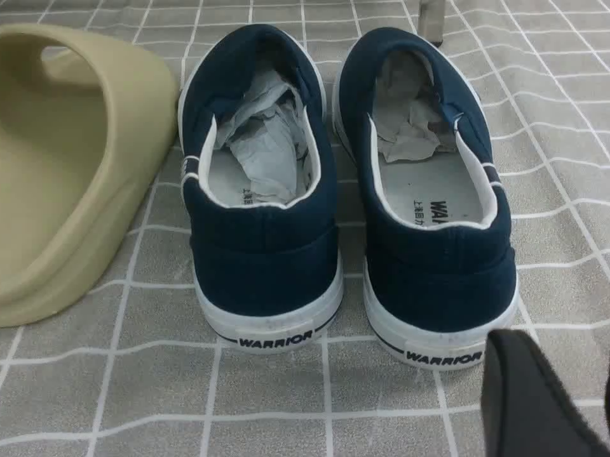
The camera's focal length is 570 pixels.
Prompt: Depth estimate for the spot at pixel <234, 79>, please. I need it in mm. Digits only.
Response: 303

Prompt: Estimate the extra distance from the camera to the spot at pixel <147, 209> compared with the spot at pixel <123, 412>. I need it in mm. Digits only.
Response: 93

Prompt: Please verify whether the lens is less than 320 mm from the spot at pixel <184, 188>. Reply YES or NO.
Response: YES

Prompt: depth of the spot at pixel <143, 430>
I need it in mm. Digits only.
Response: 231

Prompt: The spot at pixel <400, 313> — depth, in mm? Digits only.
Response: 233

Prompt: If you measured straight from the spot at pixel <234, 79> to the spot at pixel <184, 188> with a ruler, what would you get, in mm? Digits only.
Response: 86

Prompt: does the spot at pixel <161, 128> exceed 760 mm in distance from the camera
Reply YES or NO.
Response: NO

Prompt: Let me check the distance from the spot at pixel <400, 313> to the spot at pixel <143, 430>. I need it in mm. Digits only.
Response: 113

